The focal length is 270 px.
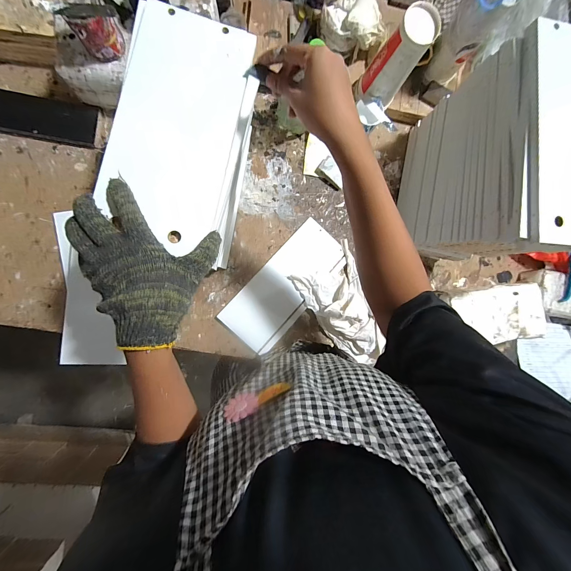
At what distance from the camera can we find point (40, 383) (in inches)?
44.01

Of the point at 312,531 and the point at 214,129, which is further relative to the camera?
the point at 214,129

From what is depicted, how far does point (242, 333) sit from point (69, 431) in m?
1.064

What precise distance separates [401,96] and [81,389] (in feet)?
4.988

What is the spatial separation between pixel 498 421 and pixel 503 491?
0.174ft

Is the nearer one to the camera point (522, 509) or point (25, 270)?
point (522, 509)

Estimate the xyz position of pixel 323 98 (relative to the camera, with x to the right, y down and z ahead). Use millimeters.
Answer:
(38, -191, 273)

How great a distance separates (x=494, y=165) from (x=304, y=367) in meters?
0.405

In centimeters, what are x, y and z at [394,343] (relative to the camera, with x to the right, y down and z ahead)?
(14.2, 7.5, 34.8)

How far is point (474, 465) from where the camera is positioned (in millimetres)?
184

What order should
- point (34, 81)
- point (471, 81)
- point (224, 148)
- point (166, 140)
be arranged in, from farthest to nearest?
point (34, 81)
point (471, 81)
point (224, 148)
point (166, 140)

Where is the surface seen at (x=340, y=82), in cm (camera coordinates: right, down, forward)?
(5.7, -20.9, 27.5)

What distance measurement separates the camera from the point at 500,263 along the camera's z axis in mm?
660

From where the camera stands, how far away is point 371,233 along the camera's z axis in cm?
32.9

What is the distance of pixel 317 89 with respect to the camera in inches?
10.75

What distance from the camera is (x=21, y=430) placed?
3.374 feet

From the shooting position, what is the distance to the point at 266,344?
560 mm

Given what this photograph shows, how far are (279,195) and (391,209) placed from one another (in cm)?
33.0

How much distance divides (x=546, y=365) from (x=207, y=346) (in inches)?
31.05

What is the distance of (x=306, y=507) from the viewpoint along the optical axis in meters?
0.183

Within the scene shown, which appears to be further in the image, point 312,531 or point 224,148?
point 224,148

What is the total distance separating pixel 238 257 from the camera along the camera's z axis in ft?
1.881

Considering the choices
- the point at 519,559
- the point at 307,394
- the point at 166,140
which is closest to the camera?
the point at 519,559
